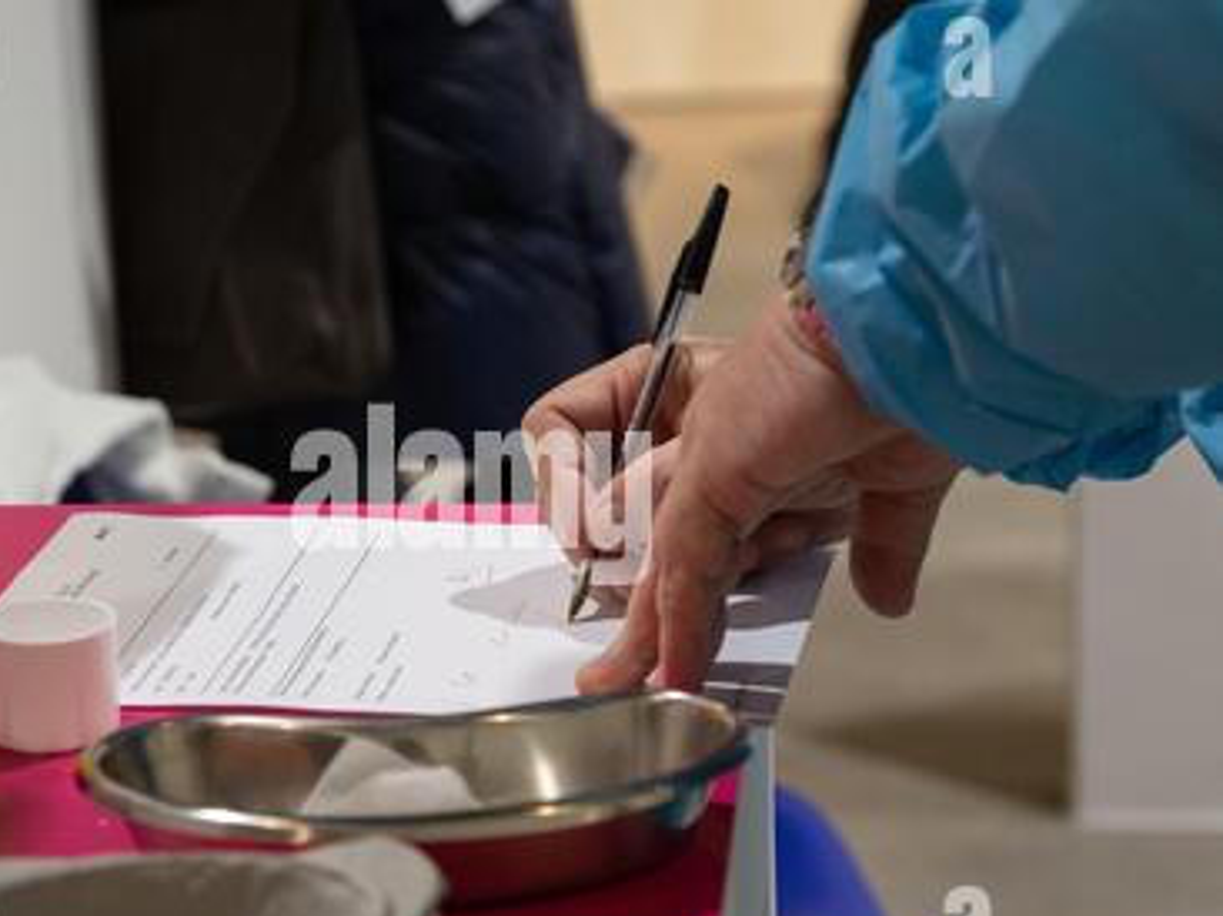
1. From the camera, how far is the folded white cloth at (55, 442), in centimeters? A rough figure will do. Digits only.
189
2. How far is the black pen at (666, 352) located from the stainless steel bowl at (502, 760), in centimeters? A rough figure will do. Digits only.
25
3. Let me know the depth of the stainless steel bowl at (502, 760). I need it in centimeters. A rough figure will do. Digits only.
122
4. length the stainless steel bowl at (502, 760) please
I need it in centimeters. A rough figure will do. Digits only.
19
